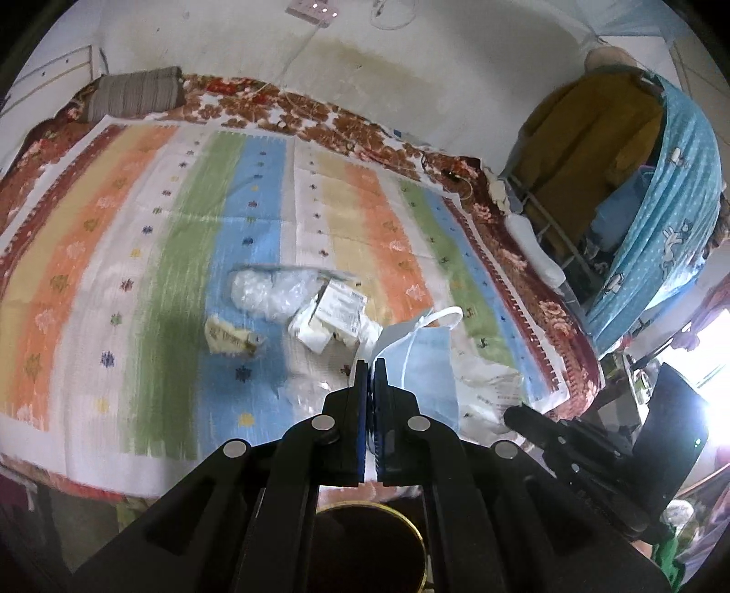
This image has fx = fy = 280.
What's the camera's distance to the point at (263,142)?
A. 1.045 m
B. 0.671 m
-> B
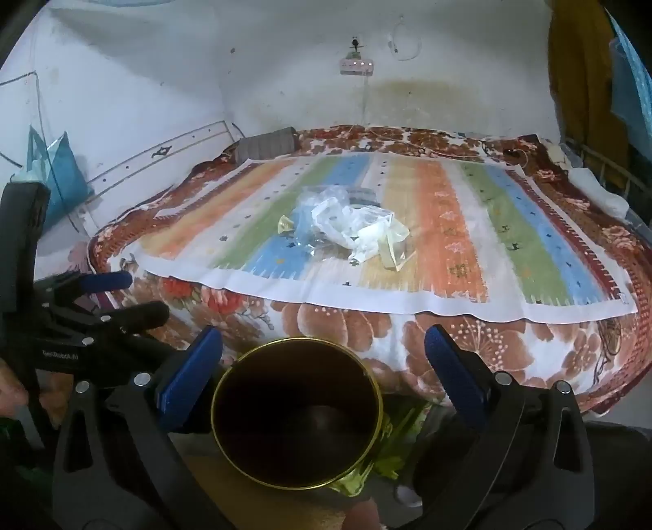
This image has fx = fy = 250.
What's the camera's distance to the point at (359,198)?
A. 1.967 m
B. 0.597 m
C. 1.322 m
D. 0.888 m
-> B
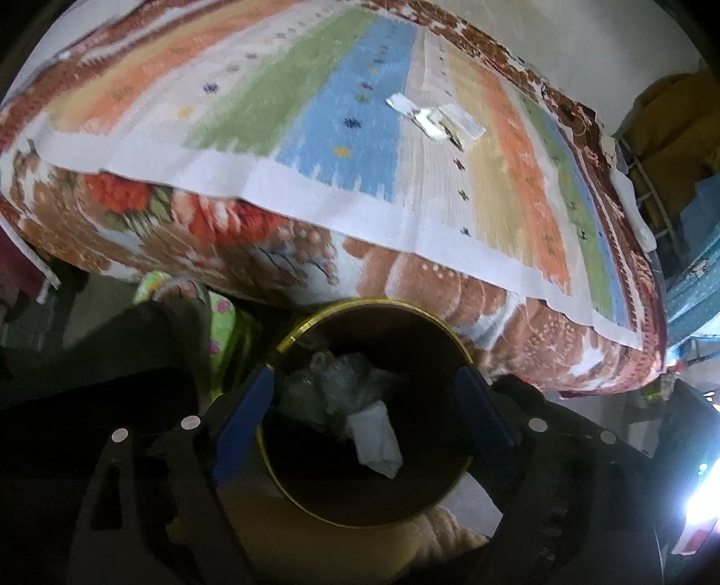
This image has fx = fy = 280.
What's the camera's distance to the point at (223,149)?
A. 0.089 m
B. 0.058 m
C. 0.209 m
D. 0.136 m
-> C
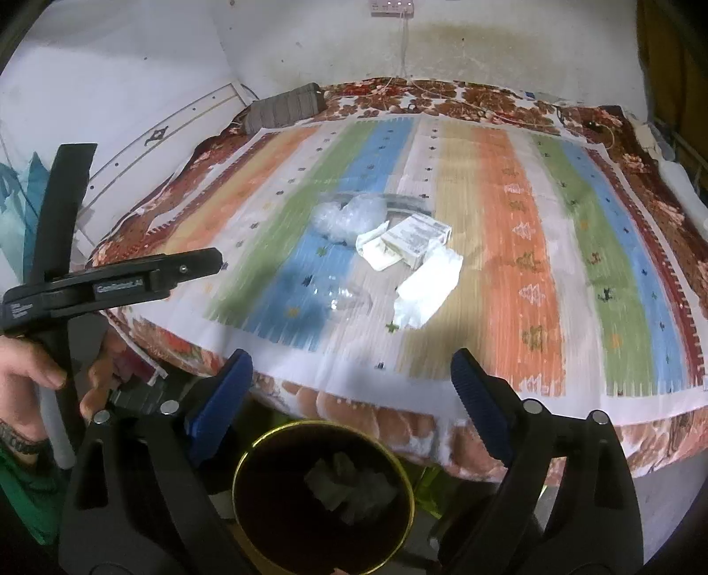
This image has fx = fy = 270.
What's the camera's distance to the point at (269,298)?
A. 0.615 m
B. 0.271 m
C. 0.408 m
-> C
